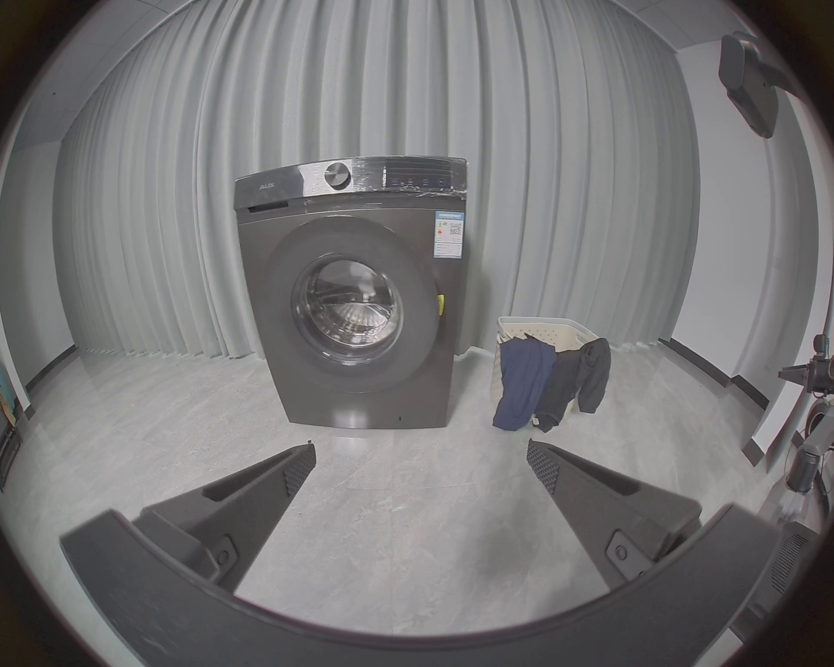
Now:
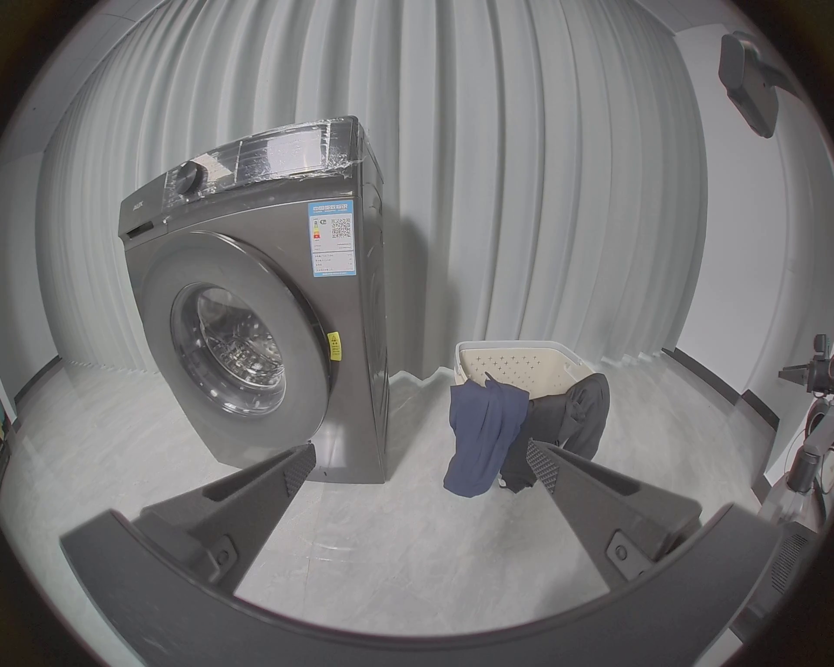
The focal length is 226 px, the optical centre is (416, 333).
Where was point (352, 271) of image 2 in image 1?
[459, 256]
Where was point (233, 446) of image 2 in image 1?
[318, 400]
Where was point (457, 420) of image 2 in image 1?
[506, 366]
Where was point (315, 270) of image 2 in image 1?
[435, 253]
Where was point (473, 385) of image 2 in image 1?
[517, 340]
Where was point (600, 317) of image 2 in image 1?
[602, 307]
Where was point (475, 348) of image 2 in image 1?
[509, 322]
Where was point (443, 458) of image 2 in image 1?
[486, 409]
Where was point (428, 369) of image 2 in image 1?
[463, 346]
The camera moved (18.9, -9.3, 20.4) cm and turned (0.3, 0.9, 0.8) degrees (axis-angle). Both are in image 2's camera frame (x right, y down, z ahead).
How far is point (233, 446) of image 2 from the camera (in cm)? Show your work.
Match in image 1: (318, 400)
Lens distortion: too large to triangulate
Depth ≈ 50.1 cm
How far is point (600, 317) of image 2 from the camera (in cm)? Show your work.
Match in image 1: (602, 307)
Lens distortion: too large to triangulate
Depth ≈ 104.8 cm
